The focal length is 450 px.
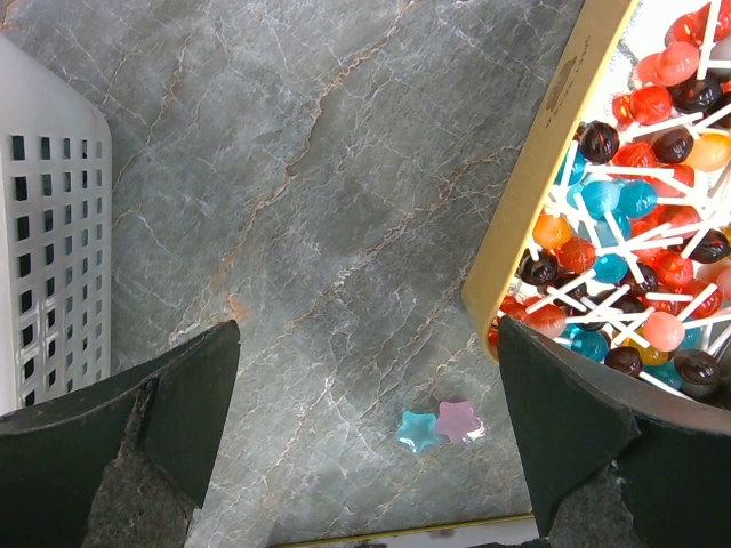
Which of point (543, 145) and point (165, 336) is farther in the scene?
point (165, 336)

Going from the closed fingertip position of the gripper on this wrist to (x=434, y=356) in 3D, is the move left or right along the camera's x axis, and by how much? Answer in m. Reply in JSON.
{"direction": "right", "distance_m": 0.030}

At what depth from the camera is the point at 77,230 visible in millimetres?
154

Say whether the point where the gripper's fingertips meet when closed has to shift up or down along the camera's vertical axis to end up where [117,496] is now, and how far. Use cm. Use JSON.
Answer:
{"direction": "down", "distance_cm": 2.0}

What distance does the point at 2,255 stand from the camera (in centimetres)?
11.2

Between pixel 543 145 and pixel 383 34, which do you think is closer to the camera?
pixel 543 145

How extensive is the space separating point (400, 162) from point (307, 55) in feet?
0.184

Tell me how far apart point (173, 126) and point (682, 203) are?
0.670 feet

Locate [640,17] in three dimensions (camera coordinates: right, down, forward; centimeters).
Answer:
(10.0, -9.6, 16.5)

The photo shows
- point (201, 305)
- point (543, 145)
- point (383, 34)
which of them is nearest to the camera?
point (543, 145)

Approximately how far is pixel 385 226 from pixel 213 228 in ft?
0.247

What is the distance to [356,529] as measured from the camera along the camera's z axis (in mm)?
227

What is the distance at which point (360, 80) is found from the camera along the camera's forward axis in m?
0.178

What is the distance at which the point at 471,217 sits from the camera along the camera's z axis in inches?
7.42

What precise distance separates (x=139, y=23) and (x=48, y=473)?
180 mm

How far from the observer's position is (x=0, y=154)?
10.7cm

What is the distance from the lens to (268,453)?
0.722 ft

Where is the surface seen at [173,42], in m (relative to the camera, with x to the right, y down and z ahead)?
(-0.080, -0.094, 0.179)

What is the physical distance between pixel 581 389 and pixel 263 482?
7.25 inches

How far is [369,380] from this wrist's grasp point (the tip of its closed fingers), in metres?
0.066

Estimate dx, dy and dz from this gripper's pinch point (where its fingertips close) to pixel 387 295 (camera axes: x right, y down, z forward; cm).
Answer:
(0.9, -1.0, 4.9)

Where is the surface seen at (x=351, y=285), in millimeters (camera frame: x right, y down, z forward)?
(-9, 4, 198)

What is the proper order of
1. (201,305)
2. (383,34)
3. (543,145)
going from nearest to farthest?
(543,145)
(383,34)
(201,305)

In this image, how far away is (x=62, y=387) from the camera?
6.07 inches

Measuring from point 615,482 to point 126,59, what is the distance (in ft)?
0.710

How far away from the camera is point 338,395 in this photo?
0.211 metres
